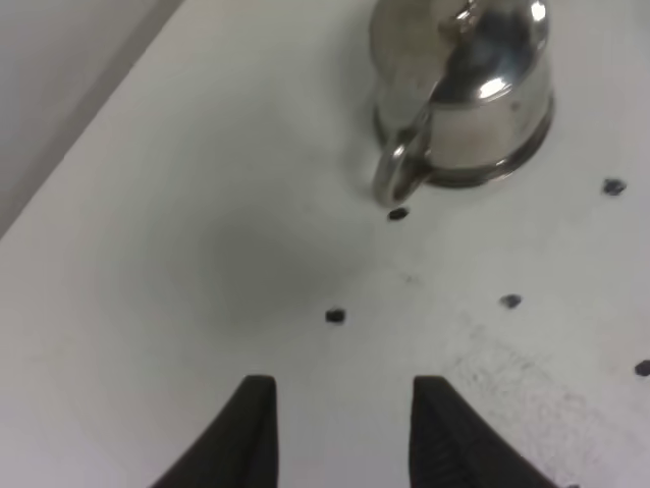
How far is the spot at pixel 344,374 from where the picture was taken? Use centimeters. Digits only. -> 33.2
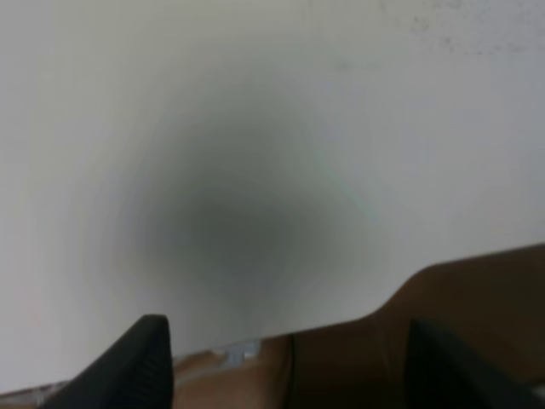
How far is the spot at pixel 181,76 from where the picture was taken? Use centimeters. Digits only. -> 35.4
